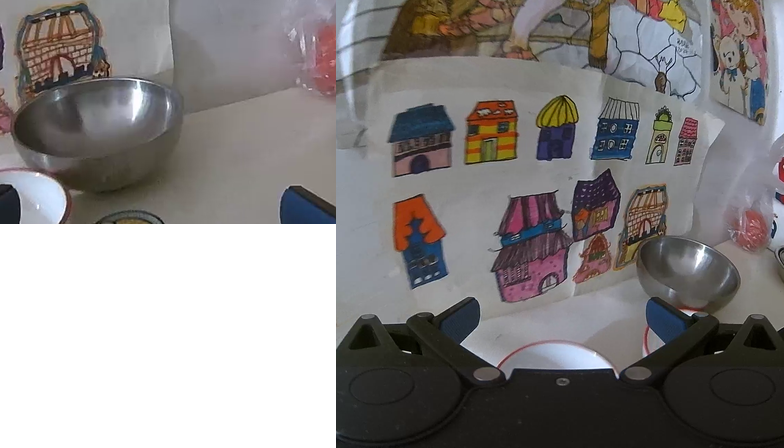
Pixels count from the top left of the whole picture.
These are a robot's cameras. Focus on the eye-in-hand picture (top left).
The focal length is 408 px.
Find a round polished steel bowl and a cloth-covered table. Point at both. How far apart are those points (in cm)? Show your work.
Round polished steel bowl: at (97, 131), depth ≈ 31.5 cm
Cloth-covered table: at (255, 148), depth ≈ 31.8 cm
Gap across the image ≈ 12.6 cm
Depth gap = 31.8 - 31.5 = 0.3 cm
Total distance = √(gap across the image² + depth gap²) = √(12.6² + 0.3²) = 12.6 cm
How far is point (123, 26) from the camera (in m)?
0.35
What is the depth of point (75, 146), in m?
0.30
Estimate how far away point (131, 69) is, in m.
0.36
